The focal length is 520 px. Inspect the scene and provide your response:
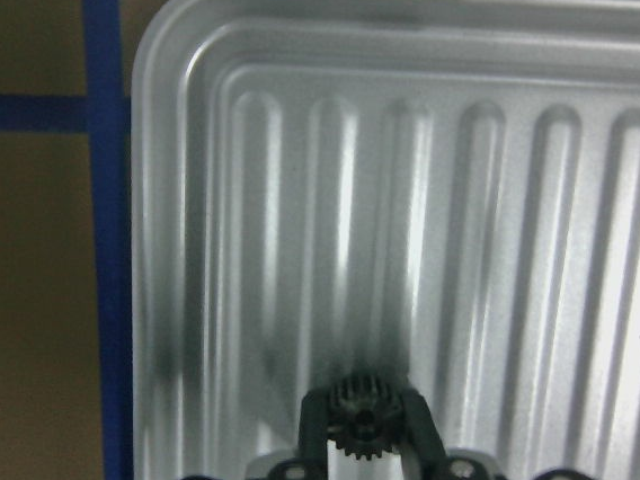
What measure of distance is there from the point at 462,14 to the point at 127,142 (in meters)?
0.10

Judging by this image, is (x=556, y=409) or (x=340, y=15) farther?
(x=556, y=409)

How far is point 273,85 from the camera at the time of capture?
143 millimetres

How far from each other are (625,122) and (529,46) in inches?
1.37

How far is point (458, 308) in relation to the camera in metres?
0.15

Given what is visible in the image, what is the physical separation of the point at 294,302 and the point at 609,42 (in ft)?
0.37

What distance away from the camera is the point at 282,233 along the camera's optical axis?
15.1 centimetres

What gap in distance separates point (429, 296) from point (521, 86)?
64 mm

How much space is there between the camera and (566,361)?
0.16 metres

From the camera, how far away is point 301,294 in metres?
0.15

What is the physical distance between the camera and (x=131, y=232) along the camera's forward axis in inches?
5.90

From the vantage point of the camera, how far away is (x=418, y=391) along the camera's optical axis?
160 mm

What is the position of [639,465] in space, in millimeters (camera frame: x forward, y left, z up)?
(162, -100, -71)

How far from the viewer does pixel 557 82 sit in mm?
141

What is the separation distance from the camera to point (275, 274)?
0.15 m

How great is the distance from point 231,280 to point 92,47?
2.90 inches

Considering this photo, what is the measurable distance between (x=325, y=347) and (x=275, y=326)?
1.6 centimetres

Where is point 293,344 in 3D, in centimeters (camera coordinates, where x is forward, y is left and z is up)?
(15.8, 0.8, -3.1)

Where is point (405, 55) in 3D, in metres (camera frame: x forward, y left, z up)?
(0.142, -0.023, 0.050)
